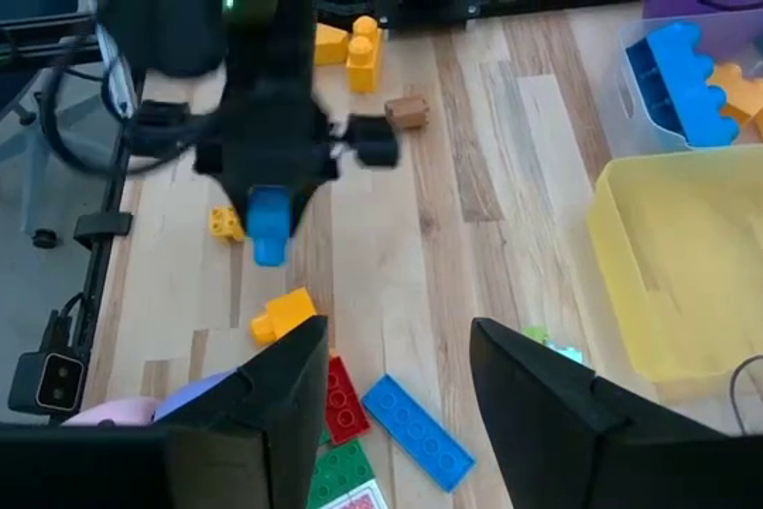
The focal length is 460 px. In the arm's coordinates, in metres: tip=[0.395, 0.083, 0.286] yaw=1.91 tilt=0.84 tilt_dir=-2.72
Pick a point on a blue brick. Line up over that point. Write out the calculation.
Blue brick: at (428, 443)
Where the gripper would land: (403, 446)
Gap right in the image ≈ 0.020 m
Gap up in the image ≈ 0.002 m
Image right, in the arm's axes = (cos(yaw), sin(yaw)) = (cos(1.91), sin(1.91)) = (-0.333, 0.943)
Image up, in the arm's axes = (-sin(yaw), cos(yaw)) = (-0.943, -0.333)
Move = gap right × image right + gap up × image up = 0.020 × (-0.333, 0.943) + 0.002 × (-0.943, -0.333) = (-0.009, 0.018) m
Target = tip + move = (0.395, 0.083) + (-0.009, 0.018) = (0.386, 0.101) m
Length of the move = √((-0.009)² + 0.018²) = 0.02012 m
Already lined up (within 0.02 m)? 0.02012 ≥ 0.02, so no
